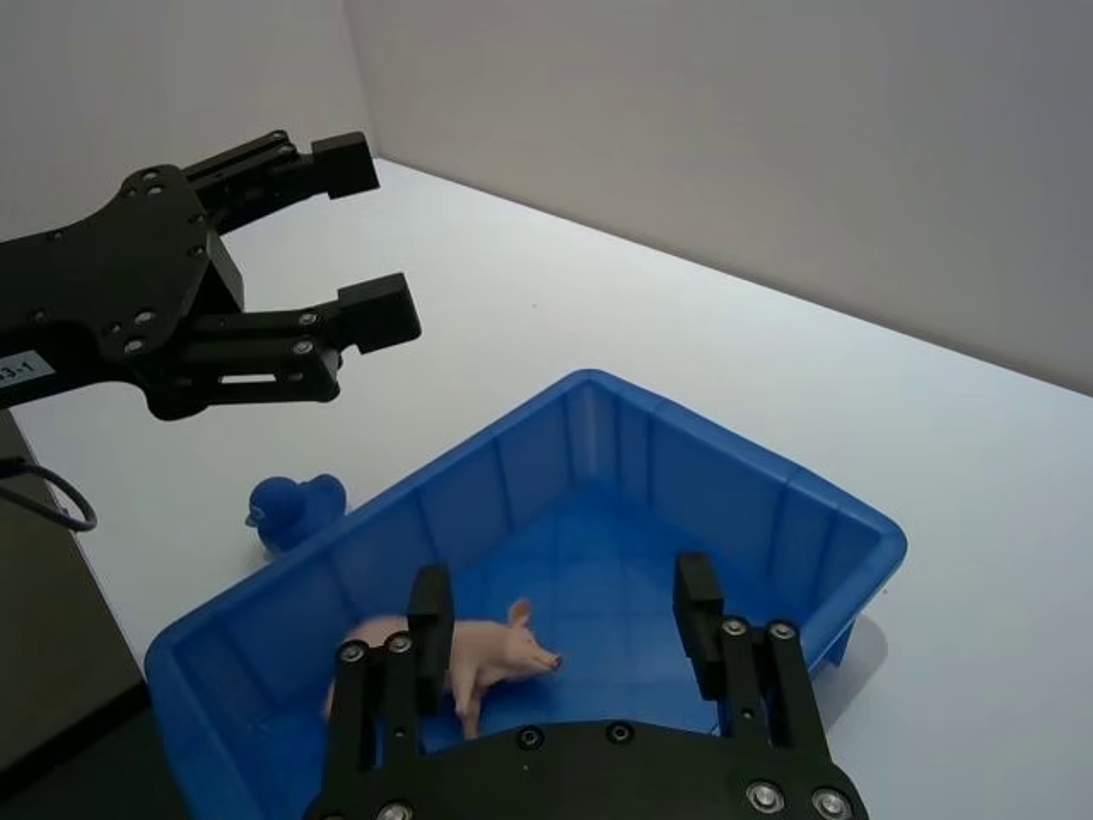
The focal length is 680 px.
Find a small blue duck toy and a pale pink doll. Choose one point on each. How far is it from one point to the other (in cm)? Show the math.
Small blue duck toy: pixel (294, 506), depth ≈ 34.9 cm
Pale pink doll: pixel (485, 646), depth ≈ 27.7 cm
Gap in the image plane ≈ 11.6 cm
Depth gap = 34.9 - 27.7 = 7.2 cm
Distance = √(gap in the image plane² + depth gap²) = √(11.6² + 7.2²) = 13.7 cm
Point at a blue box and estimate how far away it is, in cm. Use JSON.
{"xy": [752, 463], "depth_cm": 29.6}
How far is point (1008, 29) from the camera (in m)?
0.359
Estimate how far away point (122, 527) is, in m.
0.397
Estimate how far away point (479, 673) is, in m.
0.273
